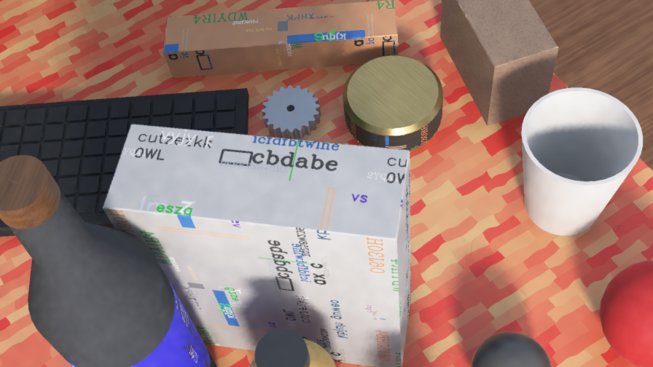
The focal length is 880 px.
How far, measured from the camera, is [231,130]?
2.472 ft

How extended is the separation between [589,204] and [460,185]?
0.120 meters

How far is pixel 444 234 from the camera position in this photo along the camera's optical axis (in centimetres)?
70.3

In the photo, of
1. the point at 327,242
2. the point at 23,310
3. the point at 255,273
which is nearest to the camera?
the point at 327,242

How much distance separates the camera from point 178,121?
0.763 metres

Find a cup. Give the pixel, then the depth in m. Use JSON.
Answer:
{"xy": [576, 151], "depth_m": 0.695}

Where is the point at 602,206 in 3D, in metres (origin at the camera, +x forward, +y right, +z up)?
(0.654, 0.206, -0.017)

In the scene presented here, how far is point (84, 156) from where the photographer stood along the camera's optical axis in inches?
29.71

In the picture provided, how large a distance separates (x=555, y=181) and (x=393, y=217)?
18.5cm

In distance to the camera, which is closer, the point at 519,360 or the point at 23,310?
the point at 519,360

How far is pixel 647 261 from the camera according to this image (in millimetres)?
614

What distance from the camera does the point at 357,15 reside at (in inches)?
30.78

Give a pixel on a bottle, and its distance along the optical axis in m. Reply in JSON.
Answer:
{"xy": [93, 282], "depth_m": 0.455}

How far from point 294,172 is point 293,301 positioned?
10.9 cm

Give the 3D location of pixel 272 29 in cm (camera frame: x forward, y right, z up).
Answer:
(78.2, -4.8, 13.8)

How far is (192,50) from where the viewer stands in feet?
2.551

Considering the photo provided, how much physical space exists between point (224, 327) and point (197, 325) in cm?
2.1

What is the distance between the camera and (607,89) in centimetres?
172.0

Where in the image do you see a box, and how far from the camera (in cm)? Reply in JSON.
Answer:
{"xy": [280, 38], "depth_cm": 77.5}

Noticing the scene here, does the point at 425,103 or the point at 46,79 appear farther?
the point at 46,79
